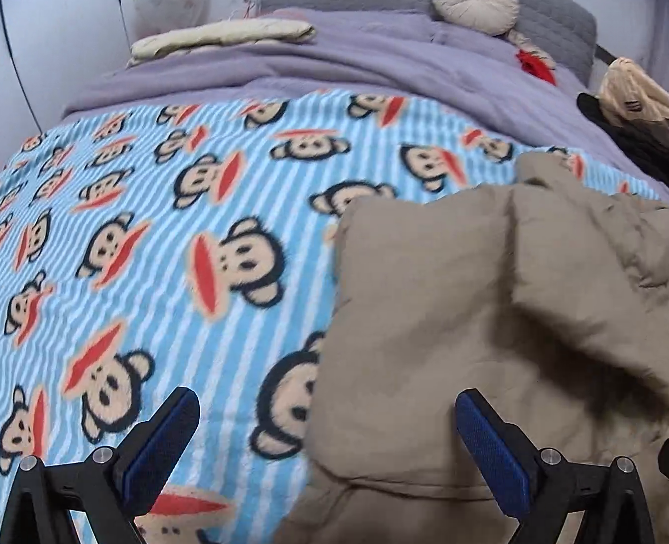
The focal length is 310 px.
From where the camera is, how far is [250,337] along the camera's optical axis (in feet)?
0.567

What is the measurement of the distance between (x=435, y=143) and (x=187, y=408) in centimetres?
33.8

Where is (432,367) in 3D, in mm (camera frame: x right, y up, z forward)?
(46, -43, 132)

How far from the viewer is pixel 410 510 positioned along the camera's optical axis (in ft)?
0.336

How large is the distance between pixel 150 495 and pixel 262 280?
0.493 feet

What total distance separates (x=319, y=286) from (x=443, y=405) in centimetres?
10.9

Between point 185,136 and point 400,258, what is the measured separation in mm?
306

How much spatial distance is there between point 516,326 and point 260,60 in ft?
1.815

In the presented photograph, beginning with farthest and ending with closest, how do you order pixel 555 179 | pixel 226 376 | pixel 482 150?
pixel 482 150, pixel 555 179, pixel 226 376

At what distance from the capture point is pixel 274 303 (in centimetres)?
18.7

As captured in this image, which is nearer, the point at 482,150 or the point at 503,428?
the point at 503,428

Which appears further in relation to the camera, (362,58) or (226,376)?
(362,58)

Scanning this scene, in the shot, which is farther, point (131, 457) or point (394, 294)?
point (394, 294)

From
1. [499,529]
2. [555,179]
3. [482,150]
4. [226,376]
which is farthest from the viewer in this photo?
[482,150]

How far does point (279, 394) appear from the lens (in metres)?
0.155

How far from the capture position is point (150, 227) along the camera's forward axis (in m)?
0.221

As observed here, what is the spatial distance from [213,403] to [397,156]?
26.9 centimetres

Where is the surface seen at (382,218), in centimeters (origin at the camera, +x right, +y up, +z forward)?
(2.8, 3.2, 17.7)

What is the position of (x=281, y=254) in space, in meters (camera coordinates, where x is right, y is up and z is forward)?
(-0.037, 0.012, 0.210)

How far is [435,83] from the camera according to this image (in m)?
0.407

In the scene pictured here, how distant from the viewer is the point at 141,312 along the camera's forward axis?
175 mm

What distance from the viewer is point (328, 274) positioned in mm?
205

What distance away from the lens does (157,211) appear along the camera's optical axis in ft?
0.764
